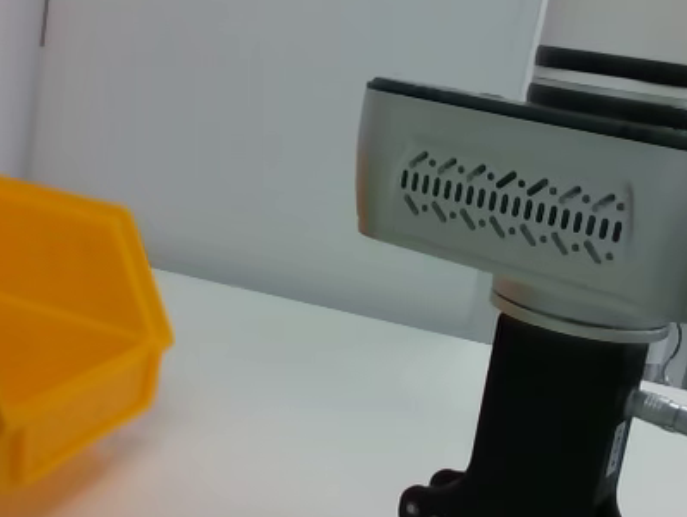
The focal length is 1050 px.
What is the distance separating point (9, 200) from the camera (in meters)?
0.540

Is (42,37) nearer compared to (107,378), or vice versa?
(107,378)

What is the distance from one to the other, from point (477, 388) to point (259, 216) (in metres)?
0.259

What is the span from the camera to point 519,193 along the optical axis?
0.903 ft

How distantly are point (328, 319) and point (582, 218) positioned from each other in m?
0.567

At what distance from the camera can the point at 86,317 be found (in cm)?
53.7

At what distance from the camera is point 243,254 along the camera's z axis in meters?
0.898

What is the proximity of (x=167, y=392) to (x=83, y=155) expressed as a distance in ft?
1.150

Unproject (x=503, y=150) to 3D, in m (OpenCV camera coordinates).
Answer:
(0.042, -0.028, 0.276)

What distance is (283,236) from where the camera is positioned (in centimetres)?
88.7

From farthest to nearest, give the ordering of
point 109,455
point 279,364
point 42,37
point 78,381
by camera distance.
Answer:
point 42,37, point 279,364, point 109,455, point 78,381

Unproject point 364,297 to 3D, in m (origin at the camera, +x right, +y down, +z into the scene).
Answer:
(0.017, 0.033, 0.885)

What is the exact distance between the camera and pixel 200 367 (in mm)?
669

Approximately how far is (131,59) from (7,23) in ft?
0.345

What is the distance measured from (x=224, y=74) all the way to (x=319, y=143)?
97mm

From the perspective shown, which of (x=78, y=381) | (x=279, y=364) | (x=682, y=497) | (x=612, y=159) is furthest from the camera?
(x=279, y=364)

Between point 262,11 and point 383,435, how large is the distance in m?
0.389

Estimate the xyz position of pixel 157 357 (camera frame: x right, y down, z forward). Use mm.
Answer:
(-94, 50, 526)

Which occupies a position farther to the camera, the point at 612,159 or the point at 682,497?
the point at 682,497

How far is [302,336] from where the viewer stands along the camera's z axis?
771mm

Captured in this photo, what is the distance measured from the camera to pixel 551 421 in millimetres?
300

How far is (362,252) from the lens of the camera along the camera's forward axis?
876 millimetres

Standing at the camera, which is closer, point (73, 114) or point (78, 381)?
point (78, 381)
